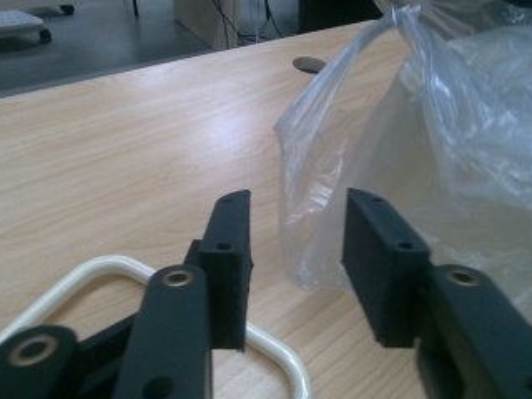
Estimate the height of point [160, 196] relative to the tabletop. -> Approx. 0.000 meters
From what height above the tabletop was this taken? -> Approx. 0.213 meters
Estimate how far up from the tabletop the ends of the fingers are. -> Approx. 0.128 meters
